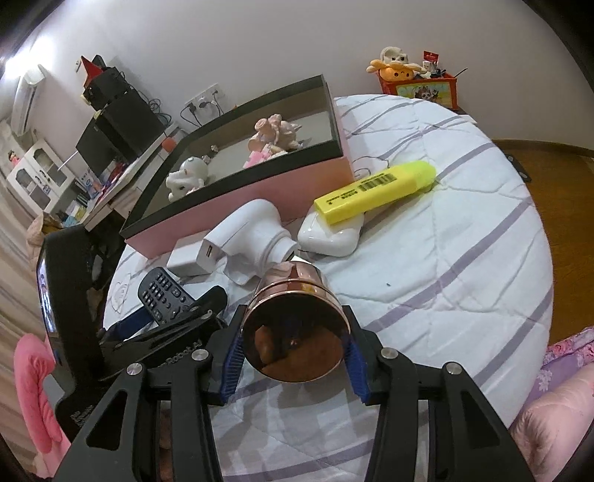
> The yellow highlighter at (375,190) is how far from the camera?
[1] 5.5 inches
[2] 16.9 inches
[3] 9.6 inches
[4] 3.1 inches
1
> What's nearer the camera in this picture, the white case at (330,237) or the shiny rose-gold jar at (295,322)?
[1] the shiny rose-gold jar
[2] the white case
1
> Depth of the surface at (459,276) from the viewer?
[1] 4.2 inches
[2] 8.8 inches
1
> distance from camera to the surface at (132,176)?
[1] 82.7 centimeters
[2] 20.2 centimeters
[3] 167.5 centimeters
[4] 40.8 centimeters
1
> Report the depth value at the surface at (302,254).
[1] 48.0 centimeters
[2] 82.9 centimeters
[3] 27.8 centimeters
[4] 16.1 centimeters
4
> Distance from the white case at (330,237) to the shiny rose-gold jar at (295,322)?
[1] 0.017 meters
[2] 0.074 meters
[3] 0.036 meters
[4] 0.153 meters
2
